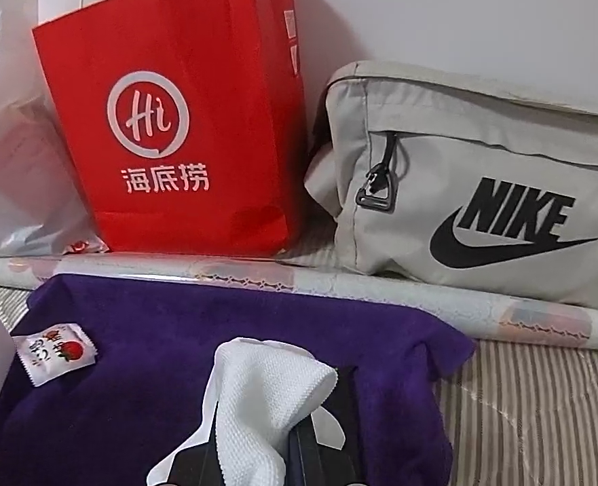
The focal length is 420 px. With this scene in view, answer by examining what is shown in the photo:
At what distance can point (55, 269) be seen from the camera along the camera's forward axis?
0.376 meters

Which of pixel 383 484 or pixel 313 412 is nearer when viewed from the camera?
pixel 313 412

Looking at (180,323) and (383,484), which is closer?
(383,484)

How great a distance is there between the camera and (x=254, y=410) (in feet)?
0.316

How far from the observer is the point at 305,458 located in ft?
0.272

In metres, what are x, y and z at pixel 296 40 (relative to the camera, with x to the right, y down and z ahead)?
(0.001, -0.202, 0.382)

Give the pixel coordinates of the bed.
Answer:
[580,443]

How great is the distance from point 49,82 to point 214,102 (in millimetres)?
183

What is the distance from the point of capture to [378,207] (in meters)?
0.332

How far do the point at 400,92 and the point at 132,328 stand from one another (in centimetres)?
29.7

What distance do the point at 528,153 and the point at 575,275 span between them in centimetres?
10.4

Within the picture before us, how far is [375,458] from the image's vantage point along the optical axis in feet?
0.708

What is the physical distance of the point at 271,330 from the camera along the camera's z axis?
1.016ft

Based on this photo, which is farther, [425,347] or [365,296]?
[365,296]

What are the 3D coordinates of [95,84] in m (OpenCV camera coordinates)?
(-0.185, -0.156, 0.341)

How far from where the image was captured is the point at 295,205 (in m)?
0.406

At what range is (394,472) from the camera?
0.196 metres

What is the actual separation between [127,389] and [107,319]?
8.0 centimetres
